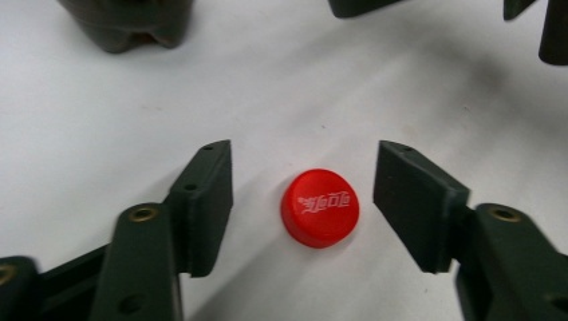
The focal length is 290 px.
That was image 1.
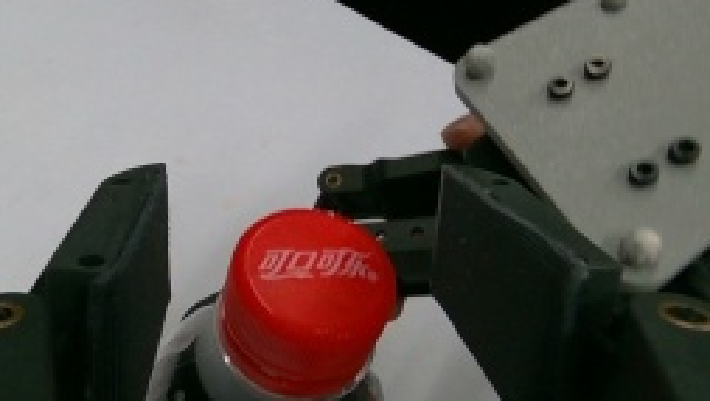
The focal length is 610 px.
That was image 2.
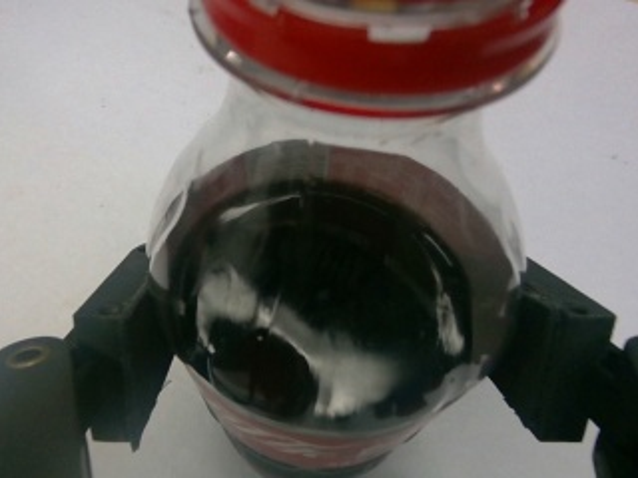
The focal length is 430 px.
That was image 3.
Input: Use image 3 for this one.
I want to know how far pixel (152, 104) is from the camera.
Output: 9.4 in
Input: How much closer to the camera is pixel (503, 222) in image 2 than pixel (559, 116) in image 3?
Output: 6.2 in
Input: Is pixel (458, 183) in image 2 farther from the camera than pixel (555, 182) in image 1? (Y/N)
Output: N
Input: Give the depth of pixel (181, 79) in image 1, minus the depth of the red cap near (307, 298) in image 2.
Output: 1.2 in
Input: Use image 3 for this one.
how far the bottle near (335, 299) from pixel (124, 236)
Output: 5.9 in
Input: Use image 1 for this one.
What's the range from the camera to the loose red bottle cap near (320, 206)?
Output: 4.4 in
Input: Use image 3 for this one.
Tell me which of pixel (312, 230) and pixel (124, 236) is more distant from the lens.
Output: pixel (124, 236)
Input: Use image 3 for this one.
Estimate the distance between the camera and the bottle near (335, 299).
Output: 2.6 in
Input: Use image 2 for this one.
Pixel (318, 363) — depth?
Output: 4.0 in
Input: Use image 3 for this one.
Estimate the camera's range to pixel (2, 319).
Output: 6.3 in
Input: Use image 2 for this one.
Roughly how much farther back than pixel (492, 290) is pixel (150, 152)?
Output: 10.2 in
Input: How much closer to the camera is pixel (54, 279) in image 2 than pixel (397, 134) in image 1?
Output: 2.9 in
